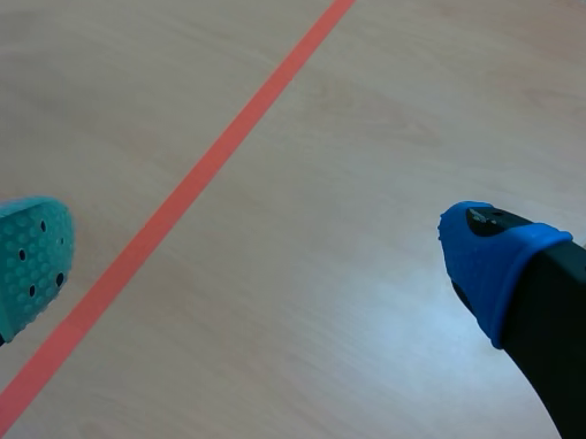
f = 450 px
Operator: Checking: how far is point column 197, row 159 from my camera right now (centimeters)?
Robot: 39.3 centimeters
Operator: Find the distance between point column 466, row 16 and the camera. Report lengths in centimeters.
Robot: 49.4 centimeters
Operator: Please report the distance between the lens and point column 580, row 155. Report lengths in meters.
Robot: 0.398 meters
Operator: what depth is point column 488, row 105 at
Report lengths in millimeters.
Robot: 427 millimeters
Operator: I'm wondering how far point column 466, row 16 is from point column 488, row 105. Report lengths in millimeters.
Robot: 136 millimeters
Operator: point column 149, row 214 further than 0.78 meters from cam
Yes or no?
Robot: no
